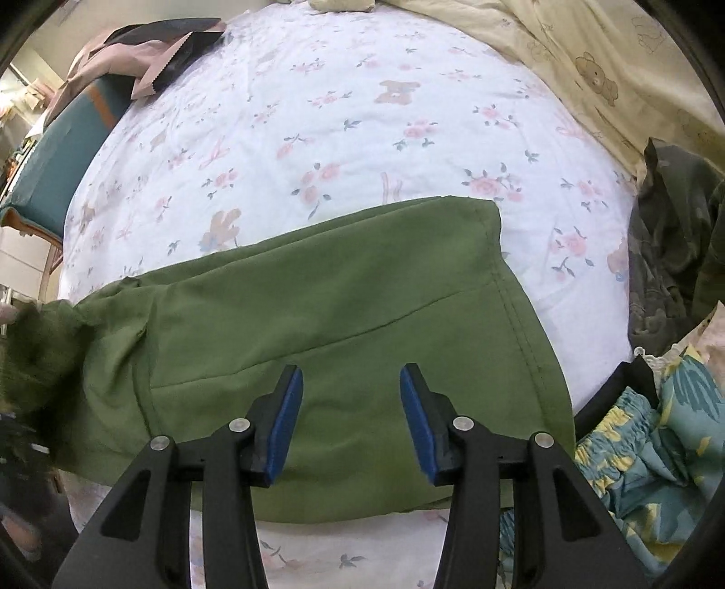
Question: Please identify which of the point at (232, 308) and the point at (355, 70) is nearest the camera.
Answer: The point at (232, 308).

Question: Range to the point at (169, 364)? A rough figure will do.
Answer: 8 inches.

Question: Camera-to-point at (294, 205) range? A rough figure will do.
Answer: 9 inches.

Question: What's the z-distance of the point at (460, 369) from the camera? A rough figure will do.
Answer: 6 inches.

